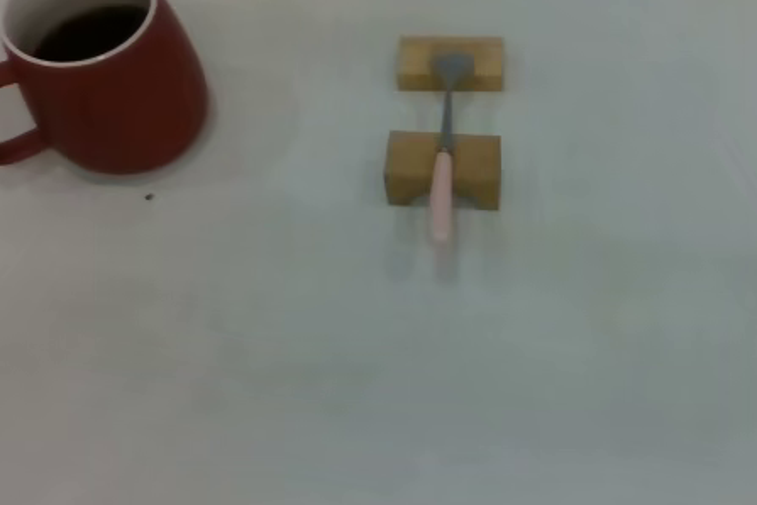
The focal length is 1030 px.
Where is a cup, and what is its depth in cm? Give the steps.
Pixel: (104, 77)
Endpoints: (6, 57), (203, 73)
Span in the image = √((203 - 6)² + (73 - 57)²) = 198 px
Real span ≈ 9.8 cm
Distance from the camera = focal length · real span / span in the image = 1030 · 9.8 / 198 = 51.0 cm
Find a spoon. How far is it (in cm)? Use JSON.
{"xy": [442, 153], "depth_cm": 54.0}
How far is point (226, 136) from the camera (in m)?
0.583
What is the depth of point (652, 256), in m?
0.549
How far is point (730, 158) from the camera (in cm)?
58.1
